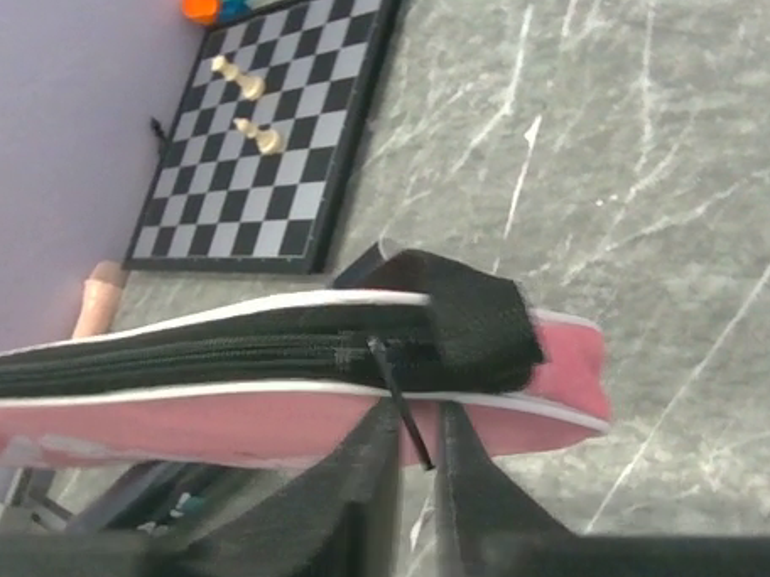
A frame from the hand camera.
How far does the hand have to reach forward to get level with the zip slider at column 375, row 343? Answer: 1.0 cm
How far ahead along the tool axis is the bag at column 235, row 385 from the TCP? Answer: 1.4 cm
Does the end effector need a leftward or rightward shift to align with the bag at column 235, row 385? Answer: Left
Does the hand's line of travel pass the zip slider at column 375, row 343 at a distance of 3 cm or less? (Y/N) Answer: Y
